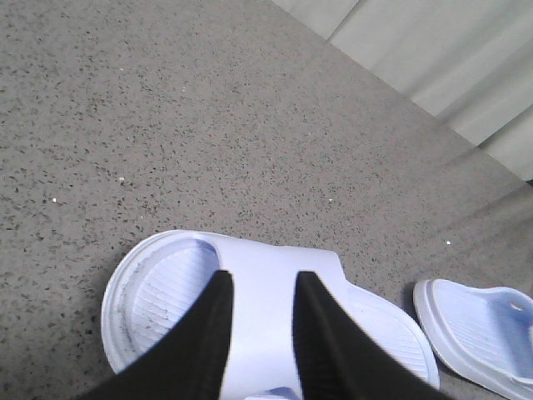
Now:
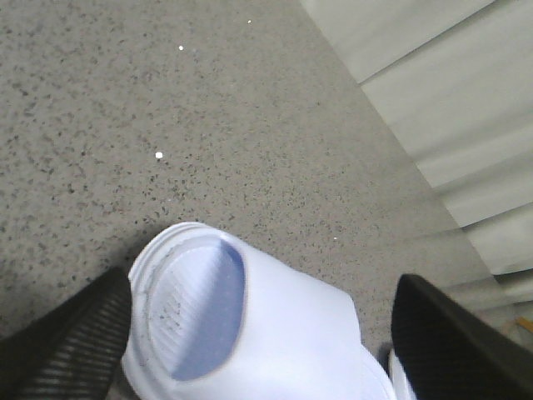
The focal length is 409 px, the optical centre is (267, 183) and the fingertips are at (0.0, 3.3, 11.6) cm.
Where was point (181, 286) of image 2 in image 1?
[164, 293]
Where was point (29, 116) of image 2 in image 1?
out of view
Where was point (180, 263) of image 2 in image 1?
[156, 273]
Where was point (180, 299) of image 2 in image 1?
[166, 306]
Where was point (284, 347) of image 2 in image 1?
[271, 320]
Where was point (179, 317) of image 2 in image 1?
[168, 322]
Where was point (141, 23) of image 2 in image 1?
[74, 59]
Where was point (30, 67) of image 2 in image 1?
out of view
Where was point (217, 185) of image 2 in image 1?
[189, 188]
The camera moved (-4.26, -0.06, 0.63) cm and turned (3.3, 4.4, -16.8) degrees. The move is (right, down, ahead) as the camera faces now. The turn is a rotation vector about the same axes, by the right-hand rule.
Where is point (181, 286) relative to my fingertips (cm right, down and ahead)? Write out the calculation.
Match in image 1: (164, 293)
Lens distortion: small
Corrected for the turn = (164, 293) rotated by (-3.3, -4.4, 16.8) degrees = (96, 281)
Parallax in x = 96 - 181 = -85 px
Pixels from centre = 96 - 267 = -171 px
Depth = (focal length · move right - pixels from centre · move ahead) / parallax = (409 · (-4.26) - (-171) · 0.63) / (-85) = (-1742.34 - (-107.73)) / (-85) = -1634.61 / (-85) = 19.2 cm
Right of the camera = (x - centre x) · depth / focal length = (181 - 267) · 19.2 / 409 = -4.0 cm
Down from the camera = (y - centre y) · depth / focal length = (286 - 183) · 19.2 / 409 = 4.8 cm
Offset = (right, down, depth) - fingertips = (-4.0, 4.8, 19.2) - (0.0, 3.3, 11.6) = (-4.0, 1.5, 7.6) cm
Would closing now pinch that exact spot? no
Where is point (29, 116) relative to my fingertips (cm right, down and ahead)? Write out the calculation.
Match in image 1: out of view, so can't triangulate
Estimated depth ≈ 18.5 cm
Right of the camera ≈ -10.6 cm
Down from the camera ≈ -3.0 cm
Offset = (right, down, depth) - fingertips = (-10.6, -3.0, 18.5) - (0.0, 3.3, 11.6) = (-10.6, -6.3, 6.9) cm
Would closing now pinch that exact spot? no
